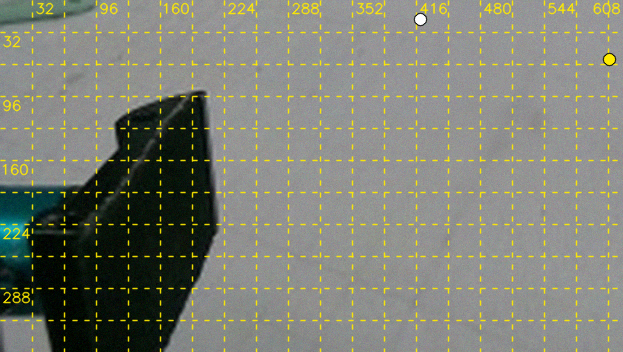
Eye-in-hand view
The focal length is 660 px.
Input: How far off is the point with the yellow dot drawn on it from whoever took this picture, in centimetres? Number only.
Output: 25.7
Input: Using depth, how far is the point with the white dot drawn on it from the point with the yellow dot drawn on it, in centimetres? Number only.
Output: 8.5
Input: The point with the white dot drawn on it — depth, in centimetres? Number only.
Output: 29.5
